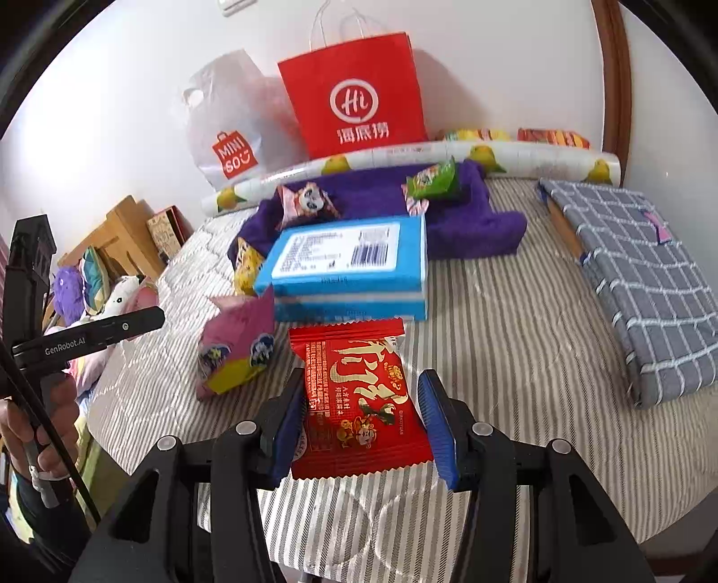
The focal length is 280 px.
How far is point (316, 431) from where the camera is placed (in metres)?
0.095

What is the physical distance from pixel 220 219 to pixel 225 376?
0.452m

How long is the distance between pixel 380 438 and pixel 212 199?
60.0 cm

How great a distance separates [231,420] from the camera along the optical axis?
214 millimetres

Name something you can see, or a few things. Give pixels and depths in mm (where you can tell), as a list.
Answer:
- red snack packet (359, 399): 101 mm
- folded grey checked cloth (641, 278)

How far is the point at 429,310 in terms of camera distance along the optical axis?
252 millimetres

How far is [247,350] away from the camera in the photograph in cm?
21.4

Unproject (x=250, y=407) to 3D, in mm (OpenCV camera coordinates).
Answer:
(-102, 92, 221)

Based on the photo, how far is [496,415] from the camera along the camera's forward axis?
6.84 inches

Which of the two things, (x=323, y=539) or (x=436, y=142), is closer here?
(x=323, y=539)

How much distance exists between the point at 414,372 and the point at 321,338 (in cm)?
11.3

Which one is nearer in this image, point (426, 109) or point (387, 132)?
point (387, 132)

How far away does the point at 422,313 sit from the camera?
234 mm

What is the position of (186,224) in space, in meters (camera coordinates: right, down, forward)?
(-0.611, -0.278, 0.780)

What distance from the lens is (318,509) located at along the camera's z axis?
6.08 inches

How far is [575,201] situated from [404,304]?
275mm

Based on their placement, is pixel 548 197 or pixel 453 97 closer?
pixel 548 197

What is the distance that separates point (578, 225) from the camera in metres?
0.231
